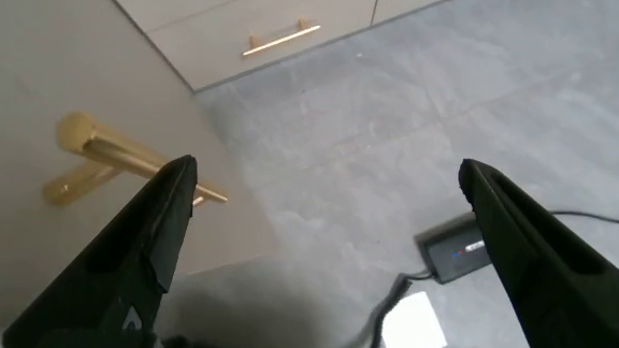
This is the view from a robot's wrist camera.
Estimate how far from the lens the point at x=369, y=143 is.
83.4 centimeters
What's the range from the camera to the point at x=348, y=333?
76.1 centimeters
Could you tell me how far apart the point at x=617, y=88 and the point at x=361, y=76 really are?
60.0 centimeters
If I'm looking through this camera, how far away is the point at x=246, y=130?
85.4 centimeters
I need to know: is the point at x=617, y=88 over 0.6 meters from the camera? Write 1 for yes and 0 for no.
1
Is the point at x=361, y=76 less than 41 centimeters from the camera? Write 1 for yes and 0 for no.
0
